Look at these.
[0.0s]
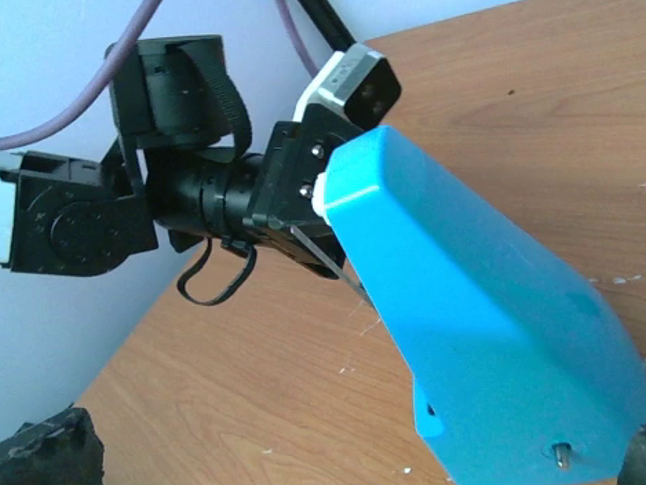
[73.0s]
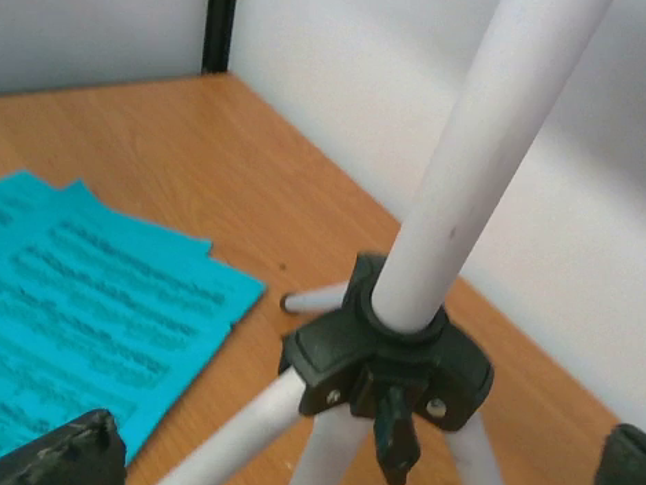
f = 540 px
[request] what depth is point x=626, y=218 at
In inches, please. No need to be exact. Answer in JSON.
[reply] {"answer_in": 17}
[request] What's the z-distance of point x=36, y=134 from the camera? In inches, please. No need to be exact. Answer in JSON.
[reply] {"answer_in": 23}
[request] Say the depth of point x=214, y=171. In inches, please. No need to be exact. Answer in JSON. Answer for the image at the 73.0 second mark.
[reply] {"answer_in": 24}
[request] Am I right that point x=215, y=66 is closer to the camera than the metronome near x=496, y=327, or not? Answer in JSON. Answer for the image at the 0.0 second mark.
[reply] {"answer": false}
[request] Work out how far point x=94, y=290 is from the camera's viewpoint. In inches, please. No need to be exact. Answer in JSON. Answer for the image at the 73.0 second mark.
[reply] {"answer_in": 18}
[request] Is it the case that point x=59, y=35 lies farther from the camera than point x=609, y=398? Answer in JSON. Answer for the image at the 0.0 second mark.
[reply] {"answer": true}
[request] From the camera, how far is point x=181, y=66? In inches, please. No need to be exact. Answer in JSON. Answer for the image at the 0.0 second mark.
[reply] {"answer_in": 12}
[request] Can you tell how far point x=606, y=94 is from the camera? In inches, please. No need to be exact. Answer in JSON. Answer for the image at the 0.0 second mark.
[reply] {"answer_in": 17}
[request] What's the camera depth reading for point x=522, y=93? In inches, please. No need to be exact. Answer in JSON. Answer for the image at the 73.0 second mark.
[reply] {"answer_in": 6}
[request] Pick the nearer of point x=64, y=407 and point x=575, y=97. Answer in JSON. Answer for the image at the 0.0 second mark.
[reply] {"answer": "point x=575, y=97"}
